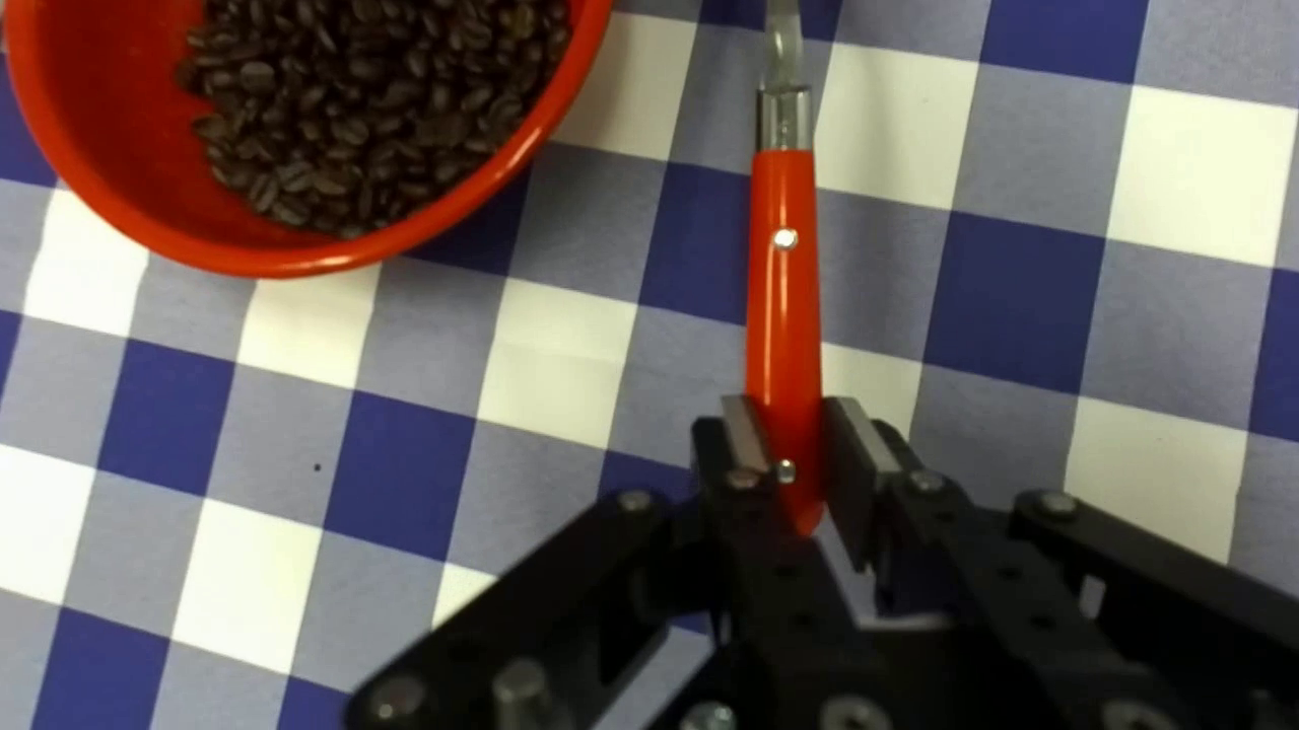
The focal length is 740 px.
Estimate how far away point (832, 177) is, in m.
0.21
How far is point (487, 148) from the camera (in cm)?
20.2
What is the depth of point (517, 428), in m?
0.22
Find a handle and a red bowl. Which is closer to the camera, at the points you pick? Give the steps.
Handle: at (782, 348), depth ≈ 16.5 cm
Red bowl: at (96, 52), depth ≈ 21.1 cm
Comparison: 16.5 < 21.1
Closer to the camera: handle
